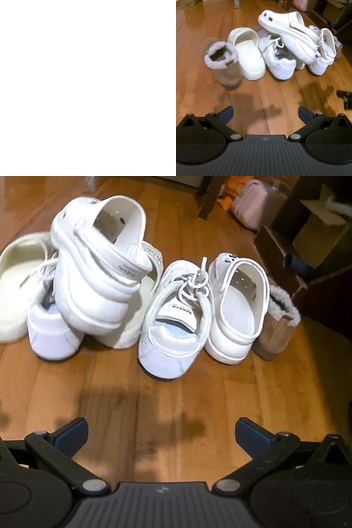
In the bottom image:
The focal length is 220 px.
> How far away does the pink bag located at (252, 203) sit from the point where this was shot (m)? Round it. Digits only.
0.69
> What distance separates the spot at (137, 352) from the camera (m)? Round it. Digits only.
0.33
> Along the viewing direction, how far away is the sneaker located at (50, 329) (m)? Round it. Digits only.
0.23
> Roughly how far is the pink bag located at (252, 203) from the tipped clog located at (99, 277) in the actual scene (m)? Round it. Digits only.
0.78
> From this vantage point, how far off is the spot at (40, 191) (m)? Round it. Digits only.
0.55
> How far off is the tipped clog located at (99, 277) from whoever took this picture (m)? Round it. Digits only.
0.19
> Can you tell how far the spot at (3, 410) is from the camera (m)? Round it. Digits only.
0.22
